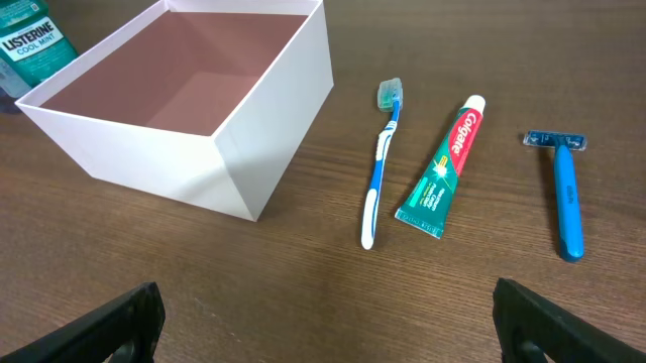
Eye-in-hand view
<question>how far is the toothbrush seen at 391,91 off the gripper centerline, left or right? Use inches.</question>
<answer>2.7 in right</answer>
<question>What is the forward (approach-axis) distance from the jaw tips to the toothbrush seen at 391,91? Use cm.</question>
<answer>approx. 26.2 cm</answer>
